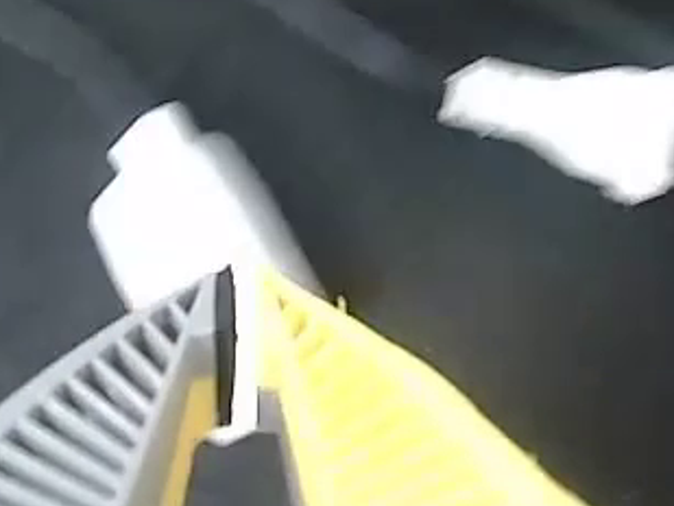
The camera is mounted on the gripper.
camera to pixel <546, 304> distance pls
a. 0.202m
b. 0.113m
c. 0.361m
a.
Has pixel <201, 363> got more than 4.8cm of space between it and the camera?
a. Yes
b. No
a.
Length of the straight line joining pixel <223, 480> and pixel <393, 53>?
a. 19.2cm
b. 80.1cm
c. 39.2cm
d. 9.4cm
d.
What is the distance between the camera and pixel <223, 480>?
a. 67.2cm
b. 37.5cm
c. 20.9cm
c.
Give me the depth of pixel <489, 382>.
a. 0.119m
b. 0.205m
b.
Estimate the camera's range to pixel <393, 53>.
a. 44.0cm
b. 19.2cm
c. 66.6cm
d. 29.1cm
b.
